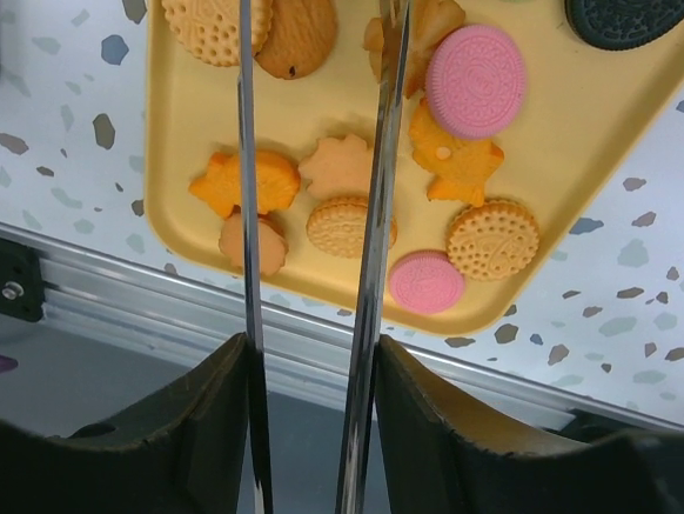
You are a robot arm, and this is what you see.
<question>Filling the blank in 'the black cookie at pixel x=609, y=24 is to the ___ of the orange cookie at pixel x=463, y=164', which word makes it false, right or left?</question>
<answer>left</answer>
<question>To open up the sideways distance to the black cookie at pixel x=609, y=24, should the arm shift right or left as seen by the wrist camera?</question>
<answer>left</answer>
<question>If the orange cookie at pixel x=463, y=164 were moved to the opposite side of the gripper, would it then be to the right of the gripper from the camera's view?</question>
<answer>no</answer>
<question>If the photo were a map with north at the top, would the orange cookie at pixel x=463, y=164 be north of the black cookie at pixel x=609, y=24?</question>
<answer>no</answer>
